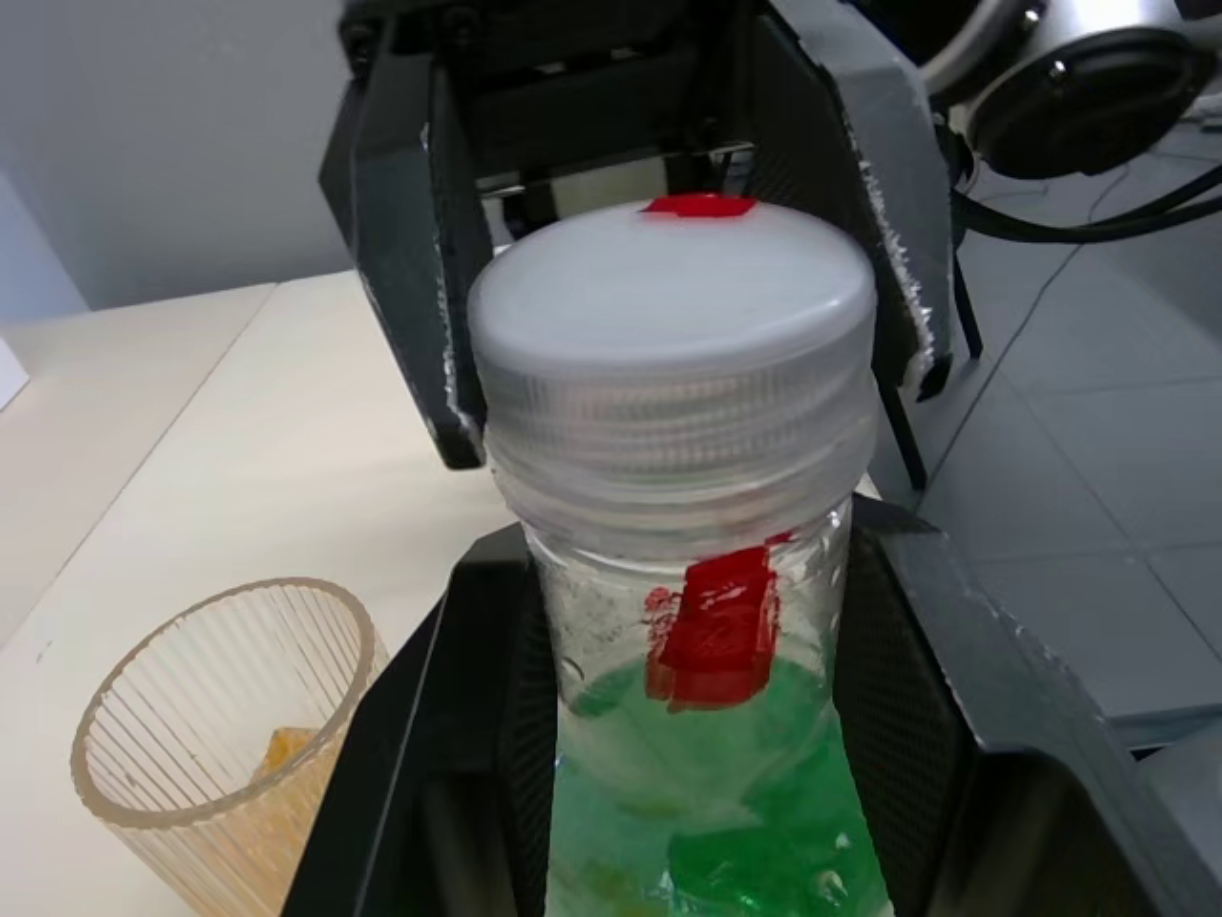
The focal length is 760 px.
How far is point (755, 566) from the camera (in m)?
0.065
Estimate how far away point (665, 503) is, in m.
0.060
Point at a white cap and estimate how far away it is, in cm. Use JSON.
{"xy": [673, 344], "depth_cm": 5.5}
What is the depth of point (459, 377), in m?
0.069
